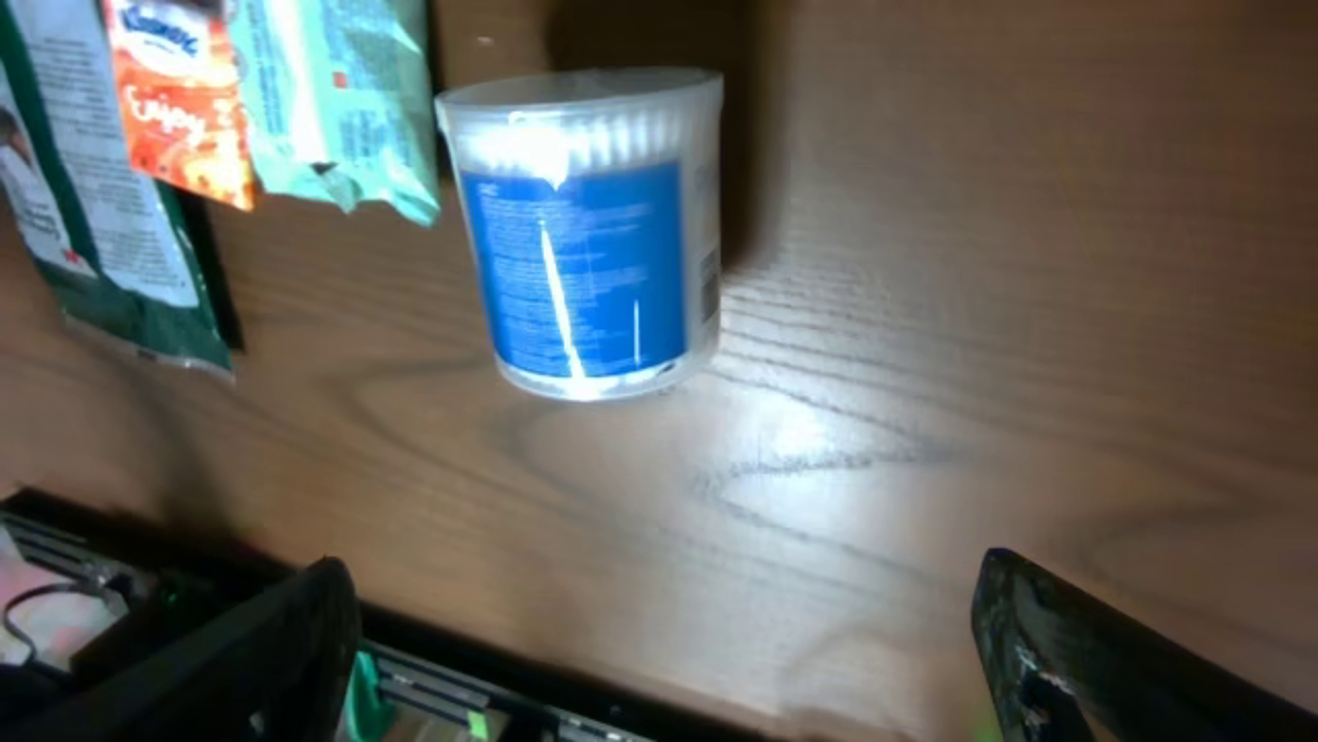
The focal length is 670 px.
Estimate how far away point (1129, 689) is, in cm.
6.9
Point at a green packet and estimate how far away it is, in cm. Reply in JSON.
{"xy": [103, 233], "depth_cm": 31.6}
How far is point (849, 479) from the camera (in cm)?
26.2
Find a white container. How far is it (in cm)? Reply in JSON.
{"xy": [583, 147], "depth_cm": 14.9}
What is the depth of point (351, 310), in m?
0.312
